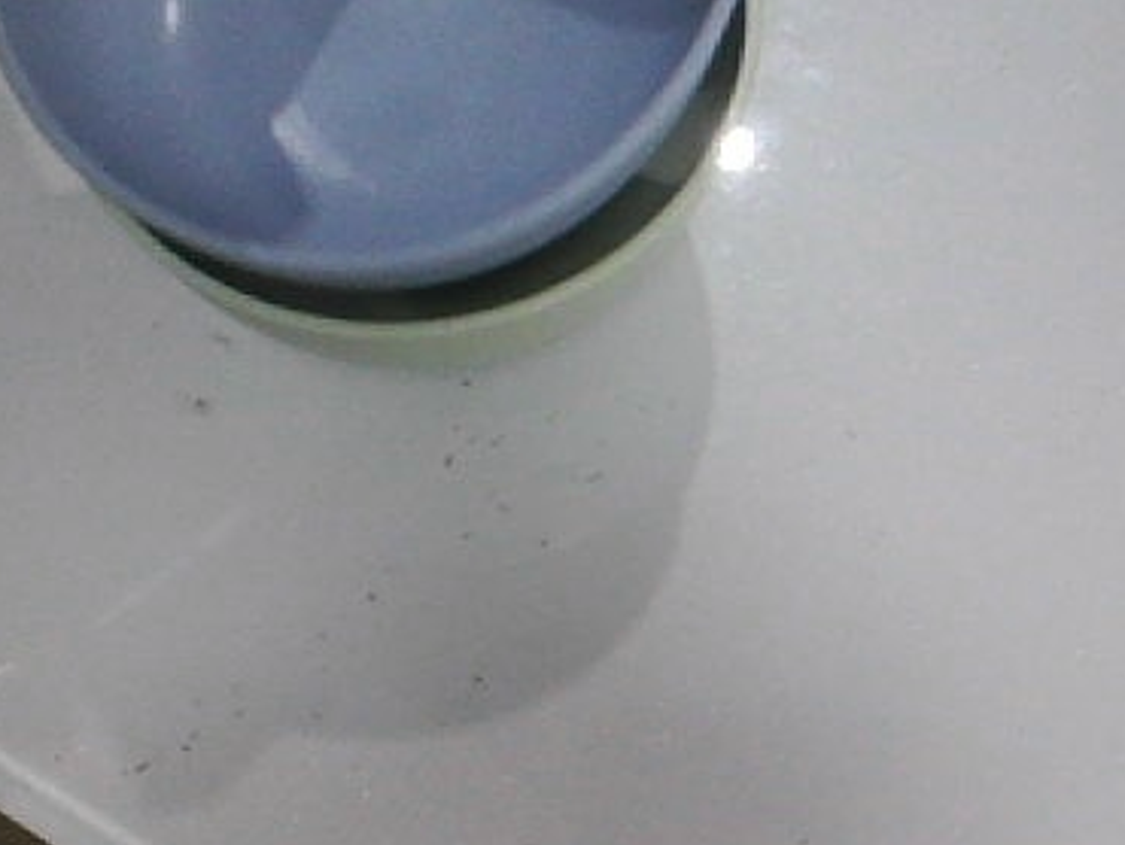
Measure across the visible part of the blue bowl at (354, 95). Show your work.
True span ≈ 11.4 cm
Edges: (19, 94), (688, 94)
Apparent span = 688 - 19 = 669 px
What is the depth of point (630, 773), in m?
0.30
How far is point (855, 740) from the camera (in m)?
0.30
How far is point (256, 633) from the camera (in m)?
0.31
